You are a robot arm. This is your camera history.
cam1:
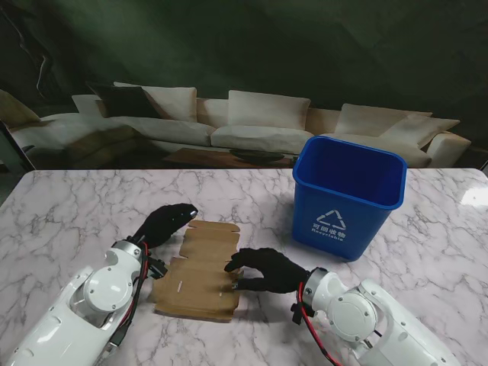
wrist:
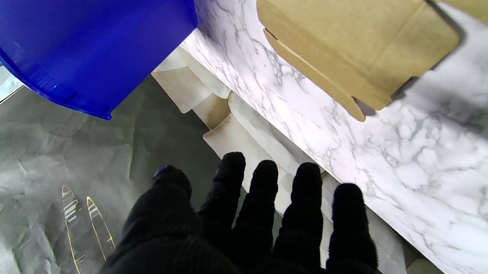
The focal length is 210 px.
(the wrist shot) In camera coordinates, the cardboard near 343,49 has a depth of 16.5 cm.
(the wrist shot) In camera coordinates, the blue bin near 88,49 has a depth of 26.3 cm.
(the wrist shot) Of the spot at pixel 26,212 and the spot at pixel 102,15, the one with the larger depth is the spot at pixel 26,212.
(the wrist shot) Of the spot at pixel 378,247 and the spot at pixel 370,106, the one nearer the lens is the spot at pixel 370,106.
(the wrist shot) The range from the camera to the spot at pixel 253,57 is 32.2 cm.
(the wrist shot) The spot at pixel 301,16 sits 17.5 cm from the camera.
